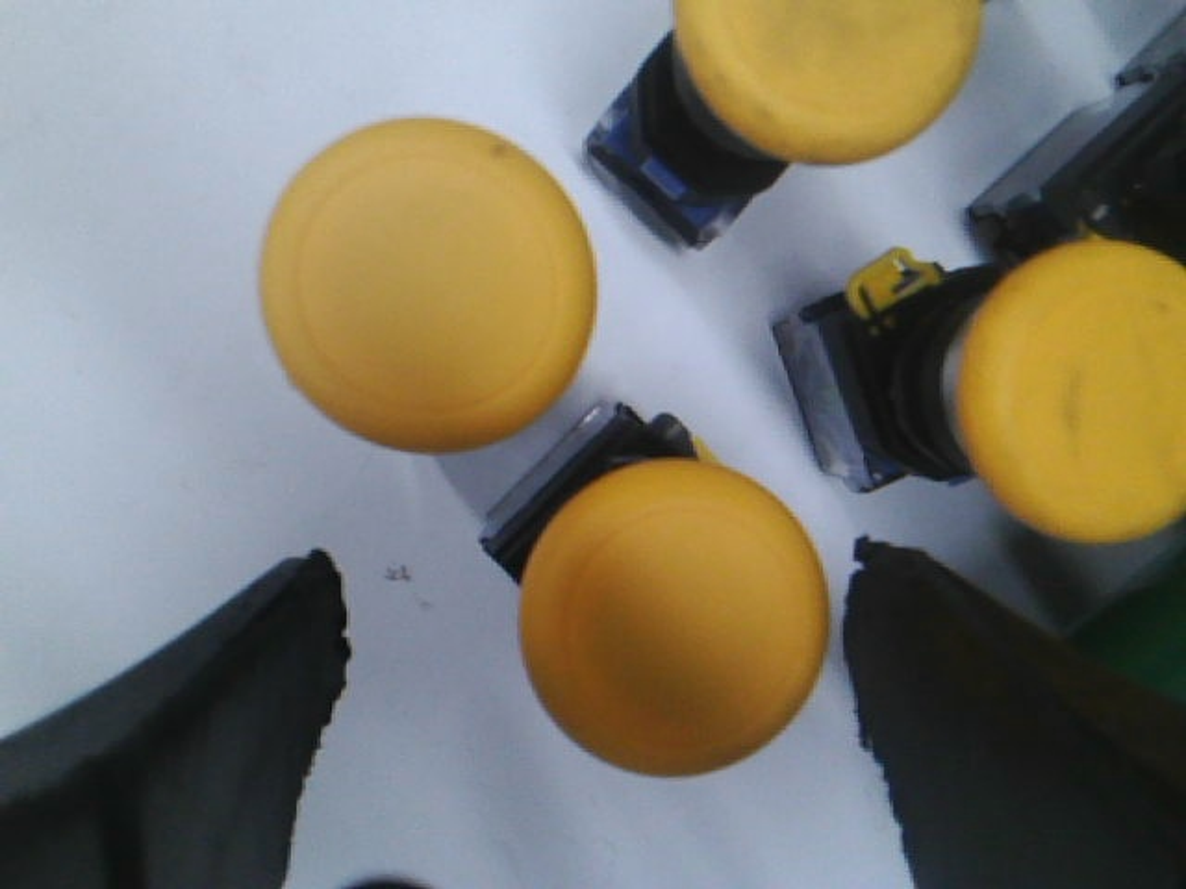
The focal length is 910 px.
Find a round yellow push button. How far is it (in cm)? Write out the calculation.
Pixel: (1072, 365)
Opposite edges: (1071, 245), (1071, 539)
Size in pixels = 539 − 245 = 294 px
Actual size ≈ 3.7 cm
Distance = focal length × actual size ÷ size in pixels = 910 × 3.7 ÷ 294 = 11.5 cm
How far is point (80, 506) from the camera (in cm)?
16.9
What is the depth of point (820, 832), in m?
0.194
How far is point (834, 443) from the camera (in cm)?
17.6
